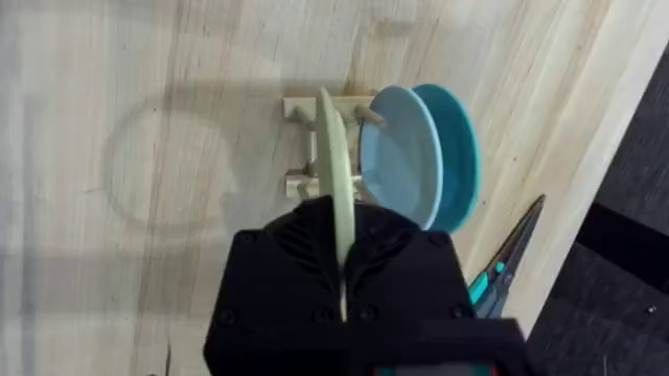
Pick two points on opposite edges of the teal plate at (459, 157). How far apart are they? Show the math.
Physical size ≈ 9.5 cm
Edges: (441, 87), (459, 227)
Apparent size = sqrt((459 - 441)^2 + (227 - 87)^2) = 141 px
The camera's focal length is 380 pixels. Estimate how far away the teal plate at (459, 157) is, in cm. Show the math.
Depth = focal length * physical size / apparent size = 380 * 9.5 / 141 = 25.6 cm
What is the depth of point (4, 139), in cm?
27.7
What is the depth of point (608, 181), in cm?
166.9
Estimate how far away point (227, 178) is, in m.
0.325
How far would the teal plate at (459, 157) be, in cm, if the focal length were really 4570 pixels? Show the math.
Depth = focal length * physical size / apparent size = 4570 * 9.5 / 141 = 307.9 cm
